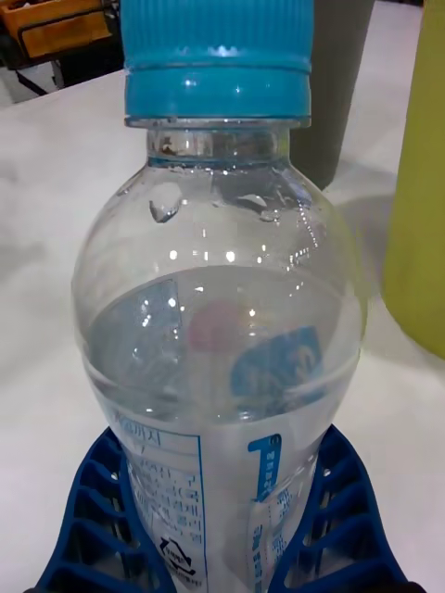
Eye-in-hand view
Work out how far the spot at pixel (40, 522) is from the camera's viewpoint. Report lengths in m. Just the number. Answer: 0.24
Work out how far the spot at pixel (349, 11) is from the camera's viewpoint. Report lengths in m. Just the number. Answer: 0.29
Work out how far the spot at pixel (36, 48) is from the camera's viewpoint. Report lengths in m. Just the number. Answer: 1.03
